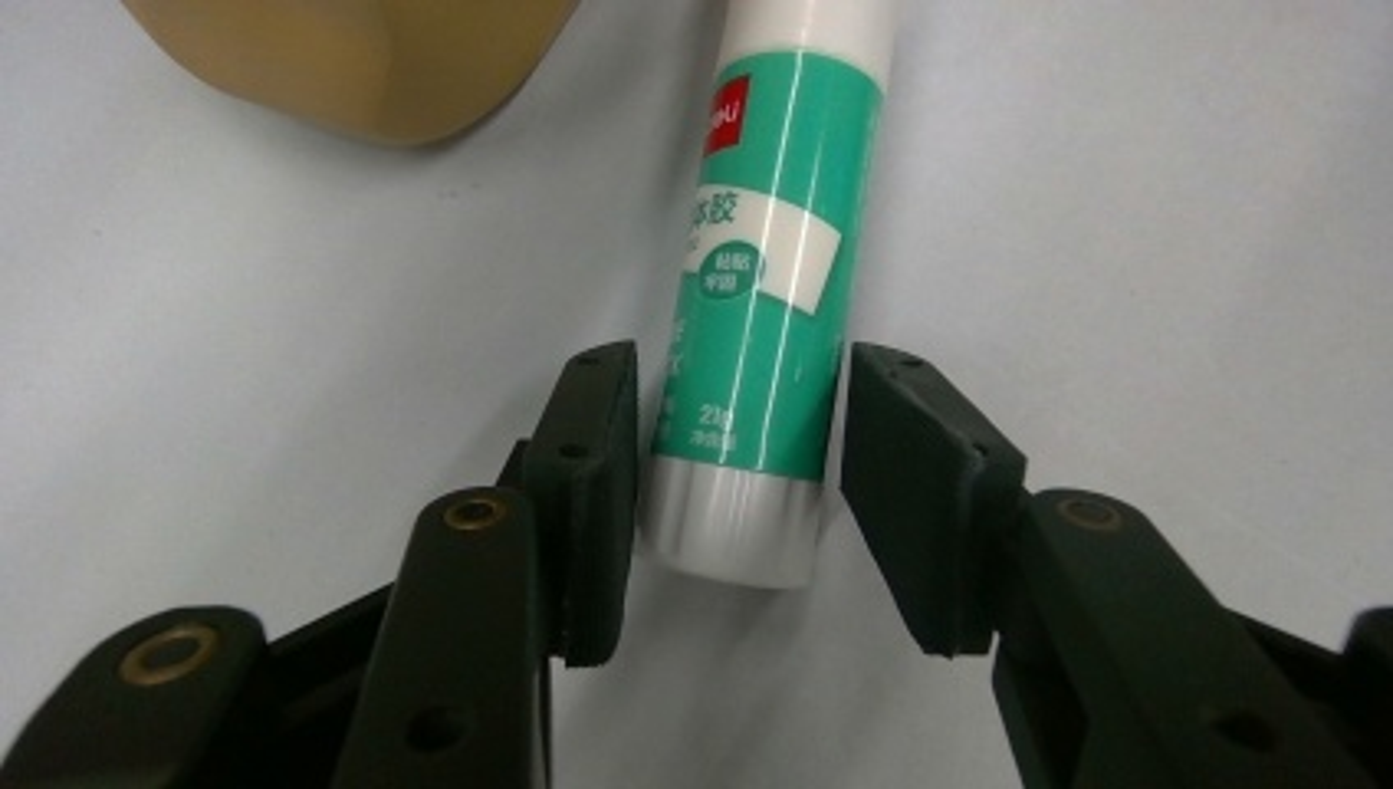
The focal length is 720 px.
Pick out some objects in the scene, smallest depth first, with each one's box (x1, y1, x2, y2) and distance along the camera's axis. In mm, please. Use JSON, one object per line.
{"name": "brown plastic object", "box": [125, 0, 575, 145], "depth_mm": 91}
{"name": "green glue stick", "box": [641, 0, 897, 588], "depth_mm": 92}

